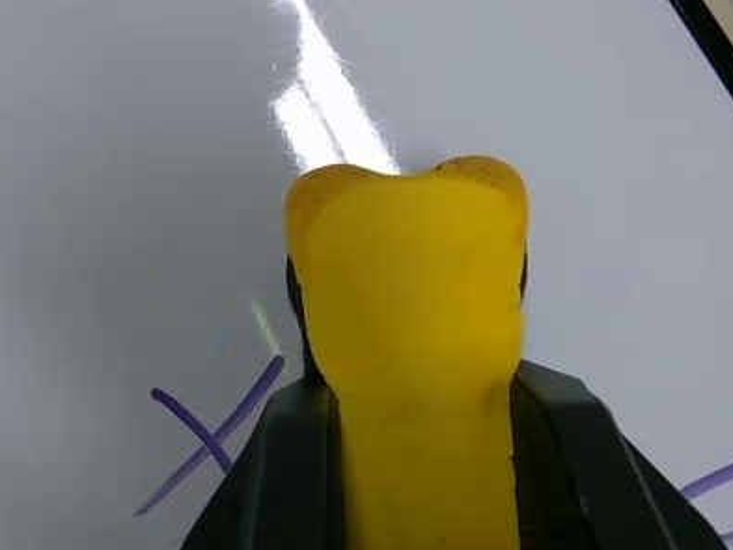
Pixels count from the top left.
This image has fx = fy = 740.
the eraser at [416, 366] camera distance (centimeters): 8.9
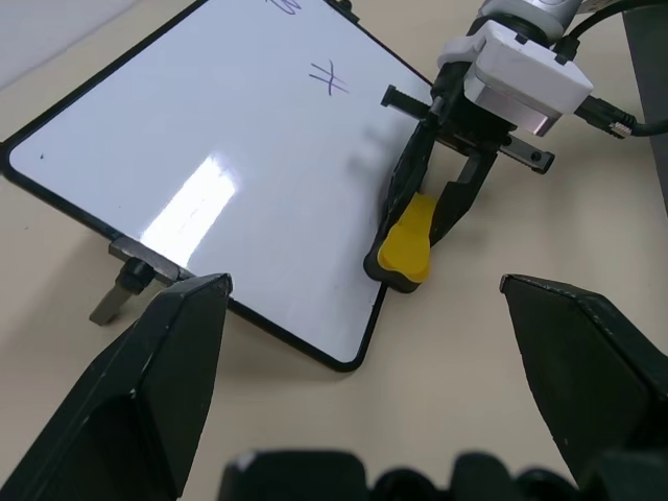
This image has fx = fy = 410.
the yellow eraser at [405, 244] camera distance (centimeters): 24.6
